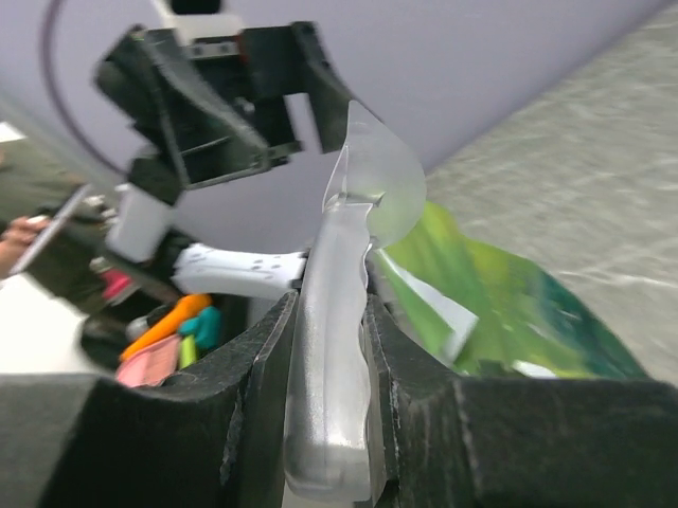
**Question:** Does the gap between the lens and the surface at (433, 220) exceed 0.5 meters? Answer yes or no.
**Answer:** No.

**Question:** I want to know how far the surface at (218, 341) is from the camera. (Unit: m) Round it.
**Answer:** 0.73 meters.

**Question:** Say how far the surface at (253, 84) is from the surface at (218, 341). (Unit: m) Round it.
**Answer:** 0.53 meters.

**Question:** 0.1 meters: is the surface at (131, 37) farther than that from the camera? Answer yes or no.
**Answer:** Yes.

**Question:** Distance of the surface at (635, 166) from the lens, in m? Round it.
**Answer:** 0.52 meters.

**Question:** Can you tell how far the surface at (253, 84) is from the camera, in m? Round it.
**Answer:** 0.31 meters.

